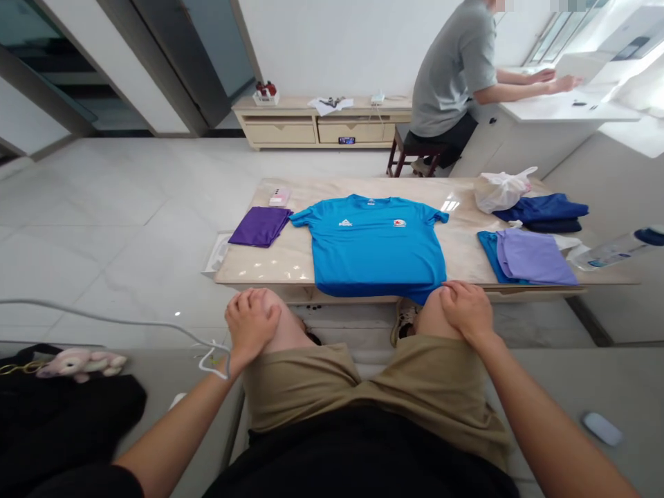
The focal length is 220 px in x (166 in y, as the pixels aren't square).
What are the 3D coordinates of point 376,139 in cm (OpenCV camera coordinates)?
(40.5, -130.7, 192.8)

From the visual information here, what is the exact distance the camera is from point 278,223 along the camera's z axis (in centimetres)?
83.6

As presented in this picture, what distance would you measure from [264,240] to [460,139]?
1.317 meters

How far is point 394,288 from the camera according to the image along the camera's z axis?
0.666 m

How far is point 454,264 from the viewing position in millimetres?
690

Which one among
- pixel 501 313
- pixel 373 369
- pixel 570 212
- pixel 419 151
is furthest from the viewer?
pixel 419 151

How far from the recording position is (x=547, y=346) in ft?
2.825

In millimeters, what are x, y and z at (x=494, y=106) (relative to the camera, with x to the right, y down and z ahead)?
(729, -847, 917)

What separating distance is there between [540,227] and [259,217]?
1053 mm

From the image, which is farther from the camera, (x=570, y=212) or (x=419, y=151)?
(x=419, y=151)

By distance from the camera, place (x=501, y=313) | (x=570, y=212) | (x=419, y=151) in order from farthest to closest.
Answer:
(x=419, y=151), (x=501, y=313), (x=570, y=212)

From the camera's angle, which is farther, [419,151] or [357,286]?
[419,151]

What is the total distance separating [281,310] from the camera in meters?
0.511

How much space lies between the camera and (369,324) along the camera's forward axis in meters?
1.000

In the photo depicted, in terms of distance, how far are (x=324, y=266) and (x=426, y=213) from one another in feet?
1.663

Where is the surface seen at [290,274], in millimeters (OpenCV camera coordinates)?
(-578, 472, 3072)

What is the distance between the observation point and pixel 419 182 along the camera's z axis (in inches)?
41.88

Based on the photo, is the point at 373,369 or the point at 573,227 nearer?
the point at 373,369

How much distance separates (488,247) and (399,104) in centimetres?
192.6

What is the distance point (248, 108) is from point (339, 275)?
6.813 feet

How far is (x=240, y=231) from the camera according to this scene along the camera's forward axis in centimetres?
81.5

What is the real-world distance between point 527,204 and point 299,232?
0.874 metres

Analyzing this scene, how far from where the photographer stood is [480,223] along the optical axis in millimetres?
794
